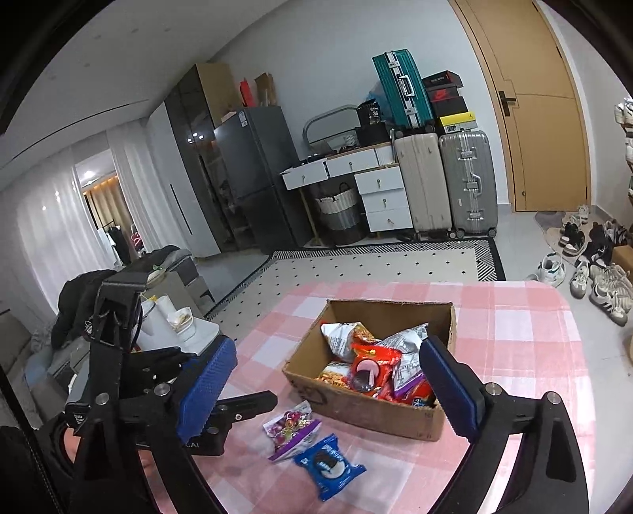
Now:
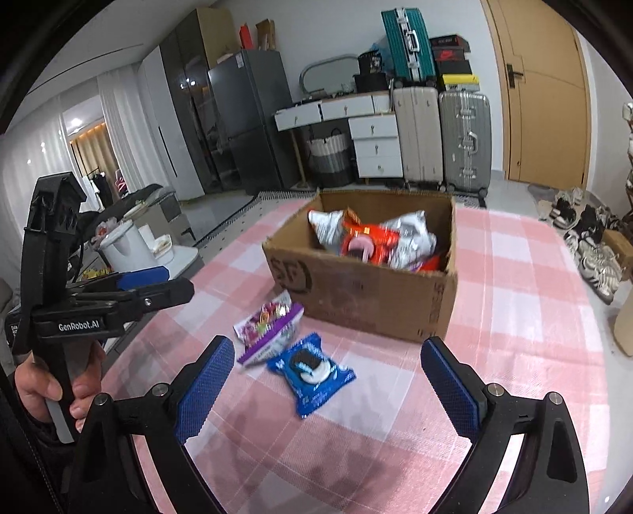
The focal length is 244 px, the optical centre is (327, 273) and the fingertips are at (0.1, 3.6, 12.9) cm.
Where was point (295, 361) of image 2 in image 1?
[317, 460]
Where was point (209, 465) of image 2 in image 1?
out of view
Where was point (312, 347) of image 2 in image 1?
[330, 449]
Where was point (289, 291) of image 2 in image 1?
[308, 401]
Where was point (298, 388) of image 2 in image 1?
[319, 481]
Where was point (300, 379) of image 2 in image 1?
[321, 474]
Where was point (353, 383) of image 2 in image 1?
[364, 474]
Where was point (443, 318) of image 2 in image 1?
[436, 430]
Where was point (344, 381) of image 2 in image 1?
[356, 474]
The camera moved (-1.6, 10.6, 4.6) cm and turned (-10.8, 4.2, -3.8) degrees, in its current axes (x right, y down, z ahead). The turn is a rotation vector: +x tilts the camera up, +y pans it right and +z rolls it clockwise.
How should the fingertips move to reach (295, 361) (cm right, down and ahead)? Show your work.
Same point in image 1: (317, 460)
Lens distortion: too large to triangulate
Depth ≈ 27.4 cm
Right of the camera ≈ -3.8 cm
Down from the camera ≈ 10.5 cm
From the fingertips = (right, down, depth) − fingertips = (-3.8, 10.5, 27.4) − (0.1, 3.6, 12.9) = (-3.9, 6.9, 14.5) cm
Between the fingers? no
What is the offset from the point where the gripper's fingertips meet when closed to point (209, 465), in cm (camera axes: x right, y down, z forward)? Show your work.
Same point in image 1: out of view, so can't triangulate
Depth ≈ 19.6 cm
Right of the camera ≈ -14.1 cm
Down from the camera ≈ 22.9 cm
From the fingertips = (right, down, depth) − fingertips = (-14.1, 22.9, 19.6) − (0.1, 3.6, 12.9) = (-14.2, 19.3, 6.7) cm
Between the fingers? no
